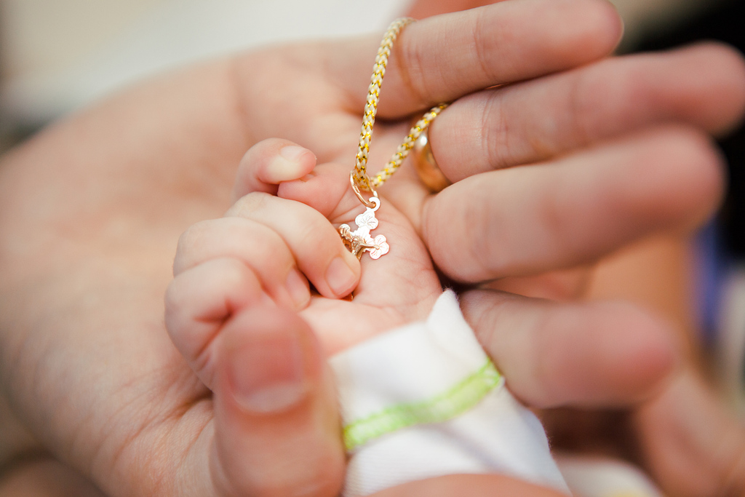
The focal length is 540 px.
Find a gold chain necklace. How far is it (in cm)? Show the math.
Position in the image: (366, 135)
Opposite edges: (359, 256), (404, 17)
Apparent size = sqrt((404 - 359)**2 + (256 - 17)**2) = 243 px
Actual size ~ 4.0 cm
Distance = focal length * actual size / apparent size = 540 * 4.0 / 243 = 8.9 cm
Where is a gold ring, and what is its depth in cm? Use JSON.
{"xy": [428, 164], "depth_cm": 9.3}
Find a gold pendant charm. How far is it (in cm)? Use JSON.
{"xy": [364, 234], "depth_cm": 8.5}
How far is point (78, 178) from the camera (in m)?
0.129
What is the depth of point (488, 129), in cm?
8.4
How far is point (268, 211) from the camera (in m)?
0.077
